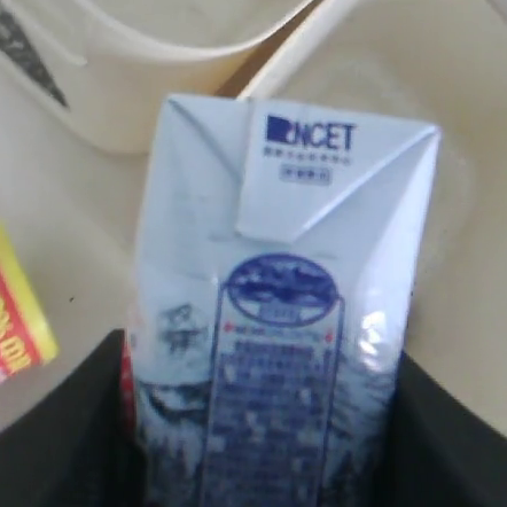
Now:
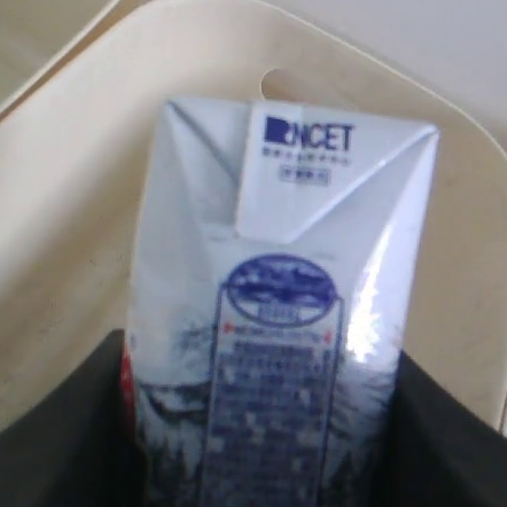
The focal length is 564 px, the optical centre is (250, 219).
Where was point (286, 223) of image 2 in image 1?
moved
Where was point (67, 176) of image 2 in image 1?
[323, 28]
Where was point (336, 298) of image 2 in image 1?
moved
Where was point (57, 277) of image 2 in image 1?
hidden
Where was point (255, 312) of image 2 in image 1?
moved
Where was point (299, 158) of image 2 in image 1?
moved
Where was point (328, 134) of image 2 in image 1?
moved
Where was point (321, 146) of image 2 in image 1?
moved
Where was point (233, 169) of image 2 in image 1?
moved
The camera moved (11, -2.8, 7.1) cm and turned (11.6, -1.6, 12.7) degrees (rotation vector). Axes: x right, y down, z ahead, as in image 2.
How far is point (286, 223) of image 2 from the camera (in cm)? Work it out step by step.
Match in image 1: it moved, so can't triangulate
Estimated depth ≈ 8.2 cm
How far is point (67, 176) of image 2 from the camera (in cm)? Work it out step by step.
Match in image 1: (323, 28)
Lens distortion: small
Without the rotation = (323, 28) rotated by (-11.6, 1.6, -12.7) degrees = (305, 135)
Shift in x = 305 − 67 = 238 px
Pixels from centre = 305 − 250 = 55 px
Depth = (focal length × move right − pixels from centre × move ahead) ÷ shift = (564 × 11 − 55 × 7.1) ÷ 238 = (6204 − 390.5) ÷ 238 = 5813.5 ÷ 238 = 24.4 cm
